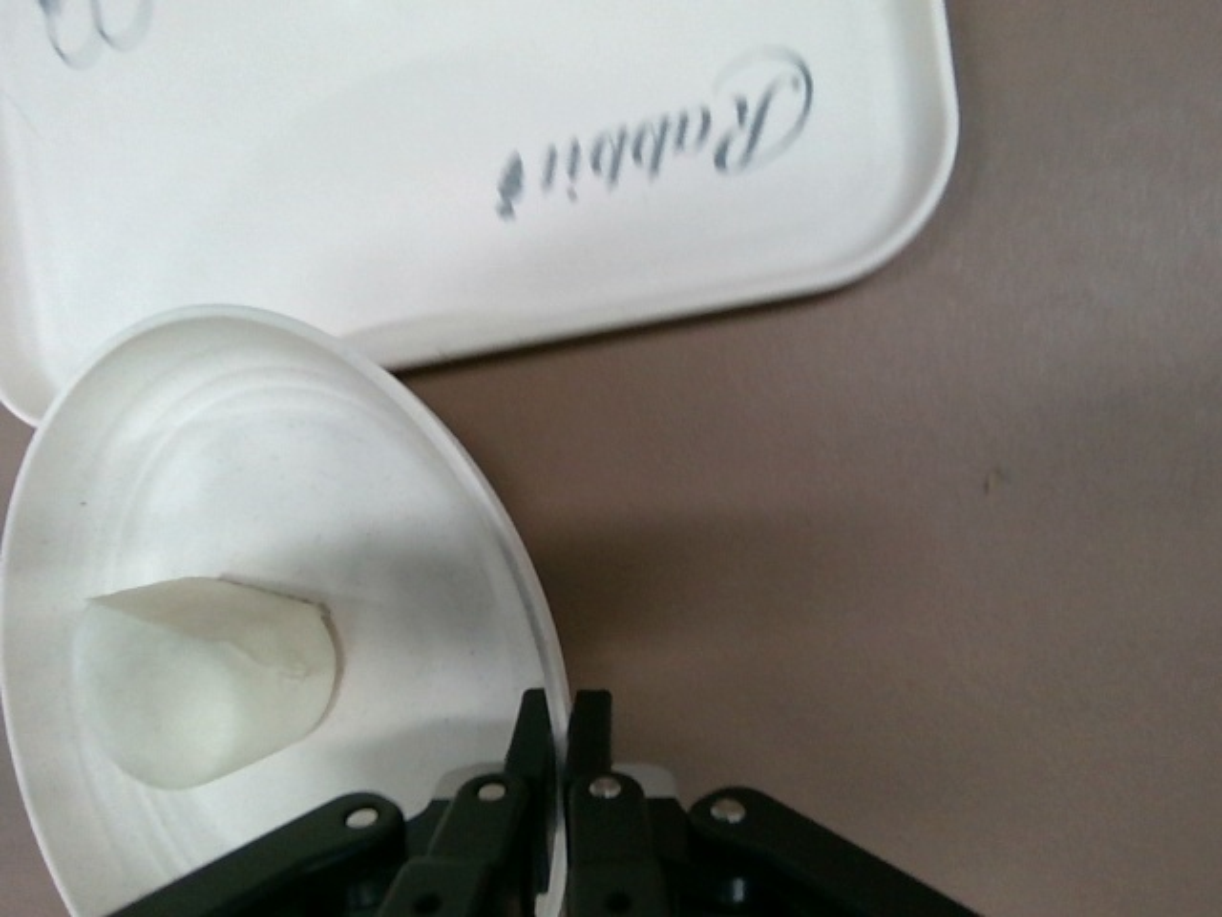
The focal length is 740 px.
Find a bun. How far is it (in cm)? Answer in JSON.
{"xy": [201, 688], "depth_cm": 15.8}
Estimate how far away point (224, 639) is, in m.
0.161
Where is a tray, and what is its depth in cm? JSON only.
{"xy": [478, 172], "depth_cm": 20.1}
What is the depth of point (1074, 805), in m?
0.173
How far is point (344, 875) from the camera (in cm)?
10.2
